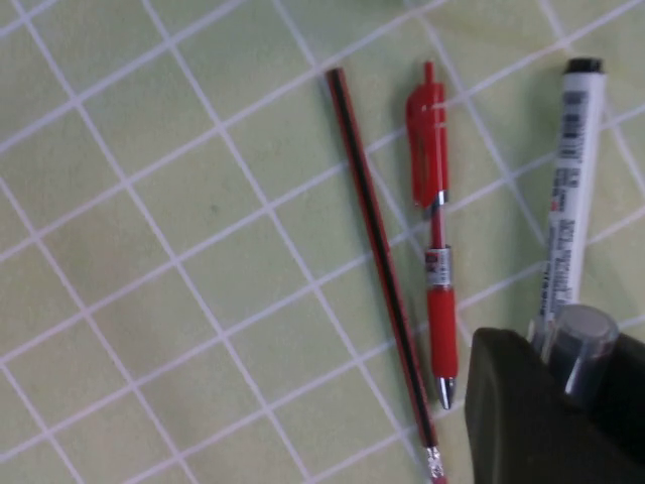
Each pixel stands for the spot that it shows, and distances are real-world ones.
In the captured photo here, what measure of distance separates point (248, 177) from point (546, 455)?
20.8 cm

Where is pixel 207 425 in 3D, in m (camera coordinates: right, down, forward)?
(-0.050, 0.080, 0.280)

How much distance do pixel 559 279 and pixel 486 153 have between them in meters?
0.060

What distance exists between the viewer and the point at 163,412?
281 mm

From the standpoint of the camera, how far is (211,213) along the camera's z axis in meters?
0.266

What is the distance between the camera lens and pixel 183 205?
0.266 m

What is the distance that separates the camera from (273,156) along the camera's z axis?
26.2 cm

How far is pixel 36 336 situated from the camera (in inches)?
10.95

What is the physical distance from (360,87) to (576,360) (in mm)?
181

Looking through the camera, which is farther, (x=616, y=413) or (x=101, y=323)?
(x=101, y=323)

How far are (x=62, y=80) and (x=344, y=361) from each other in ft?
0.563

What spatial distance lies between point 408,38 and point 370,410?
16.1cm

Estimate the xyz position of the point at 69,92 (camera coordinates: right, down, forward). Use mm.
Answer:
(-105, -67, 263)

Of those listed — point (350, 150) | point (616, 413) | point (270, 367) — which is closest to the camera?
point (616, 413)

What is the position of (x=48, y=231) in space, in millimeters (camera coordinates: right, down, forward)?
(-118, -8, 271)

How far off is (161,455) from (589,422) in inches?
9.51

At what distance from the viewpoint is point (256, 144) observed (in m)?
0.261

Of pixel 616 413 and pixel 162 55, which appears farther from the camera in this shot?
pixel 162 55

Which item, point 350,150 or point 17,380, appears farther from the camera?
point 17,380

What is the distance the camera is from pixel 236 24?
0.256 m

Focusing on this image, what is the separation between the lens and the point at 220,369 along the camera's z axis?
27.6 cm

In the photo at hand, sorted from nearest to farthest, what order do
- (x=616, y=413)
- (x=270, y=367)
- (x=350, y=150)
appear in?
(x=616, y=413)
(x=350, y=150)
(x=270, y=367)

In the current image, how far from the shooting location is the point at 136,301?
27.3cm
